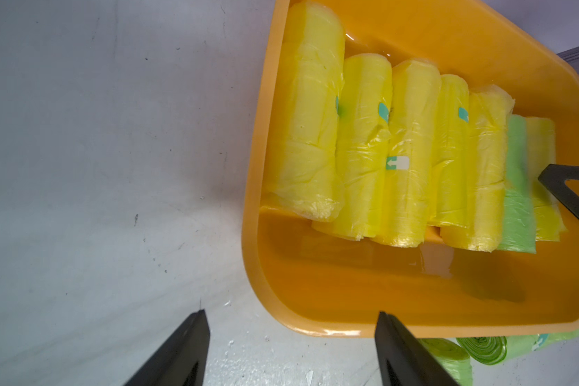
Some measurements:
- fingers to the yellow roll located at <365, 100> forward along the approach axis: 12.0 centimetres.
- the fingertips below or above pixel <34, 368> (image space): Above.
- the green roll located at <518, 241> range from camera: 22.4 centimetres.
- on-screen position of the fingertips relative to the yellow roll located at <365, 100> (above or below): Below.
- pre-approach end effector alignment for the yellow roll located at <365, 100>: Right 4.7 centimetres and up 6.9 centimetres.
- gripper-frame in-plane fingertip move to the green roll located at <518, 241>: Right 20.8 centimetres and down 4.9 centimetres.
